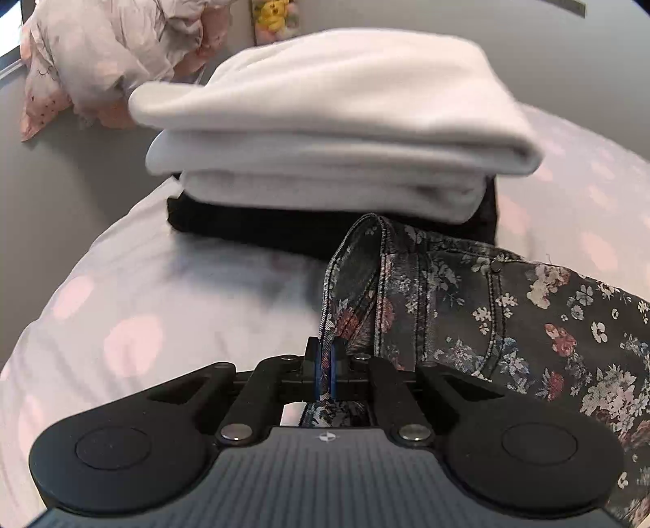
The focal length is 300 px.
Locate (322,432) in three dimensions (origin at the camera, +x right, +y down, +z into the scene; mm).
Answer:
(-1, 36, 61)

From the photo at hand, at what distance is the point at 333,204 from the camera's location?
7.37 inches

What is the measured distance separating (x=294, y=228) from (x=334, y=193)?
7.0 cm

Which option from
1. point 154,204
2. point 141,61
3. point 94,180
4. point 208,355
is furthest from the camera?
point 94,180

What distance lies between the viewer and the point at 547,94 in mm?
1053

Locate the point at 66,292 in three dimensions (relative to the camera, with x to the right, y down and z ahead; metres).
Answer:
(-0.294, 0.025, 0.249)

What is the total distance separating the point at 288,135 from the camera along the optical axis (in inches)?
5.77

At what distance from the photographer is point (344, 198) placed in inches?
7.10

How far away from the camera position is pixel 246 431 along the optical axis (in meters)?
0.060

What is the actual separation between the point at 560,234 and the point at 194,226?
0.394 meters

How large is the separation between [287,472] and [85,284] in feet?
1.081

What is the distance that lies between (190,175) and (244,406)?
0.597ft

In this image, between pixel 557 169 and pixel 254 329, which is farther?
pixel 557 169

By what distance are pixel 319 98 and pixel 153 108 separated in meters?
0.106

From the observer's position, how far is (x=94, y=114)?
65.6 centimetres

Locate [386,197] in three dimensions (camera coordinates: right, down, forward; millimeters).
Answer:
(36, -43, 171)

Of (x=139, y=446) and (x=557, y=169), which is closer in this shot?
(x=139, y=446)

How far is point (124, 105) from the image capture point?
695 millimetres

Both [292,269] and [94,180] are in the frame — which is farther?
[94,180]

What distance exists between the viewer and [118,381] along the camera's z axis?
0.186 m

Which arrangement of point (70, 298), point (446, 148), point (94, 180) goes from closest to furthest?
point (446, 148) → point (70, 298) → point (94, 180)

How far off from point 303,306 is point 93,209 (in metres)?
1.214

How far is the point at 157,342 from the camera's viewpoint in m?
0.209
